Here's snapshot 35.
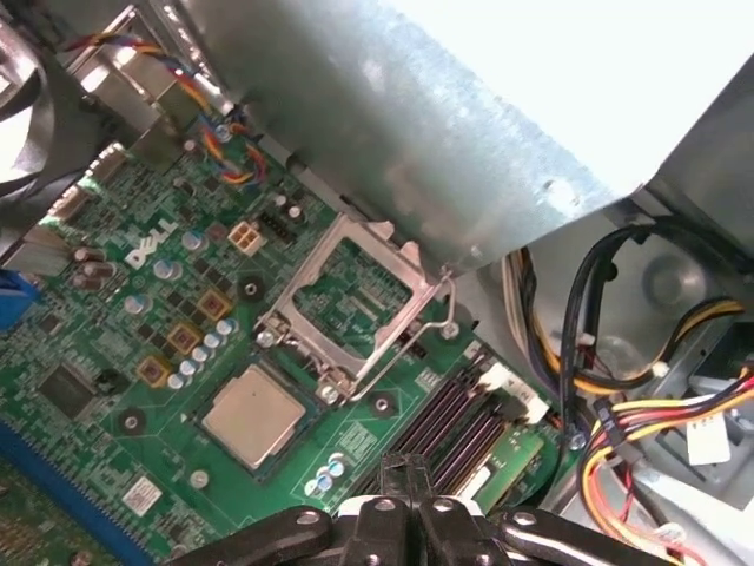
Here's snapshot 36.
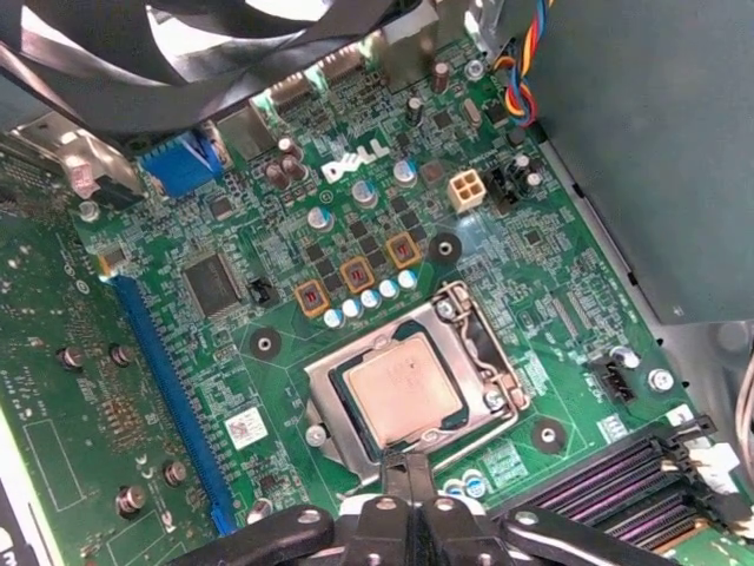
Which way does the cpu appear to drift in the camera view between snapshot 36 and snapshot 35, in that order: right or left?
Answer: left
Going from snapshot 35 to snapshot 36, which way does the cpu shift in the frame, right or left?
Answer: right
